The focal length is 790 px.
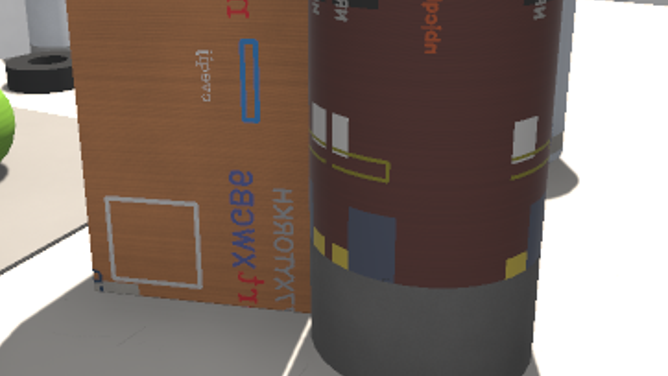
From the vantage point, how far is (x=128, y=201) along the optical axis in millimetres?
296

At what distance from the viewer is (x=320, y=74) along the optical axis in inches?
9.45

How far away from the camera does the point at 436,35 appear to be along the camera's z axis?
0.215 meters

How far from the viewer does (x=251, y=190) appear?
0.942 feet

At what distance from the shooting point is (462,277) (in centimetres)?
24.4

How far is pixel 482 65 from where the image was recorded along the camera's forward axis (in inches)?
8.65

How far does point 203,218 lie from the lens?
0.294m

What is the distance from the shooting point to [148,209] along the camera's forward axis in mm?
296

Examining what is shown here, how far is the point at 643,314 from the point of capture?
0.312 m
